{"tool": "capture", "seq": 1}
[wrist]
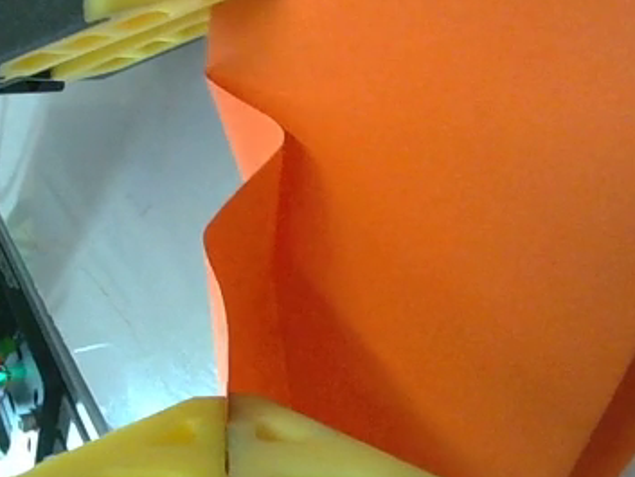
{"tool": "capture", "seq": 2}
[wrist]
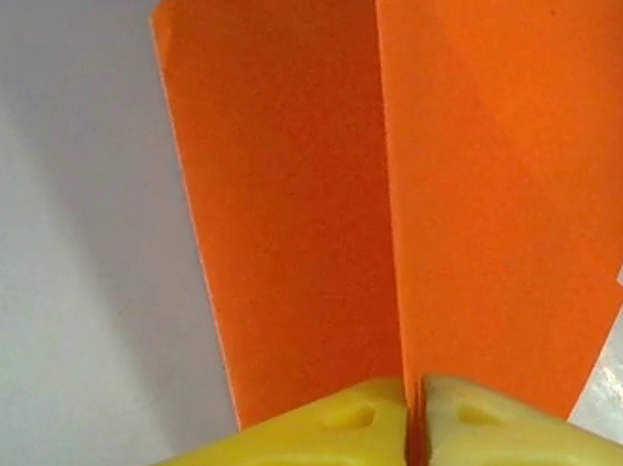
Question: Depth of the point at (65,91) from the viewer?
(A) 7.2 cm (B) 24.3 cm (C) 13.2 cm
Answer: (C) 13.2 cm

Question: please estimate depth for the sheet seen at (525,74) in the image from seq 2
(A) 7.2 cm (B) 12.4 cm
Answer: (B) 12.4 cm

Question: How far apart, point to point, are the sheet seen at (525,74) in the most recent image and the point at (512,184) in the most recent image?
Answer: 1.9 cm

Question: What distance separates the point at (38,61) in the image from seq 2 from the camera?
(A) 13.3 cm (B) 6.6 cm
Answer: (A) 13.3 cm

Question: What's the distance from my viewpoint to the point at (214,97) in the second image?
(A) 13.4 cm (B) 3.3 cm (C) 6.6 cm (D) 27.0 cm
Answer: (A) 13.4 cm

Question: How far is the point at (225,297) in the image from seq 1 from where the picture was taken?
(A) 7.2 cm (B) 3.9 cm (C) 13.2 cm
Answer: (C) 13.2 cm

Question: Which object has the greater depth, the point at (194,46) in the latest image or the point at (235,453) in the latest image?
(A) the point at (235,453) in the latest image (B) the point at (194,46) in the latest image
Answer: (B) the point at (194,46) in the latest image

